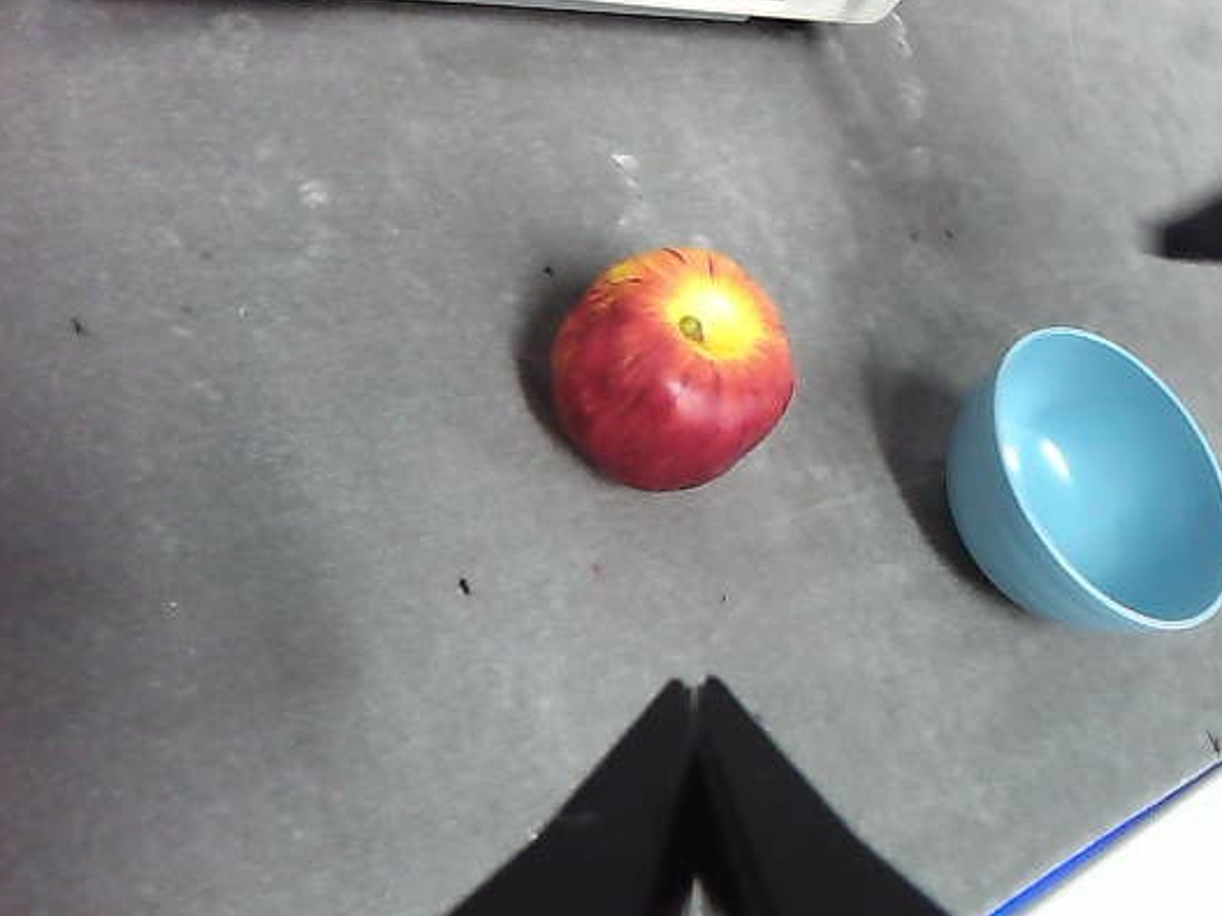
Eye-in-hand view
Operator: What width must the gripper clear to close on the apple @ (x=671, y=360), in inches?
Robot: 3.1 in
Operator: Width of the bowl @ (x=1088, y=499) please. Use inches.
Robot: 4.5 in
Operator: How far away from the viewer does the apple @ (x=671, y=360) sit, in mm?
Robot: 309 mm
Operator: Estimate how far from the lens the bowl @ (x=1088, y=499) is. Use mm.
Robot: 456 mm
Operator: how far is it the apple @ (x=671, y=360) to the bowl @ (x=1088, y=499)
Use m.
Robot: 0.235 m
